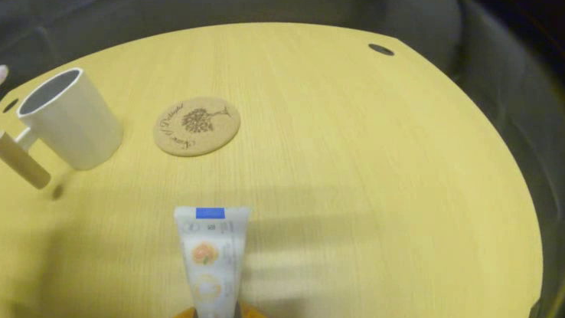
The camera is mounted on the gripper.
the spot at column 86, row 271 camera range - 13.5 centimetres.
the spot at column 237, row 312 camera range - 10.9 centimetres.
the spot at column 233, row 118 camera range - 25.3 centimetres.
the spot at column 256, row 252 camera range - 17.0 centimetres.
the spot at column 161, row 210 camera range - 18.3 centimetres.
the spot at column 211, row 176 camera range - 21.0 centimetres.
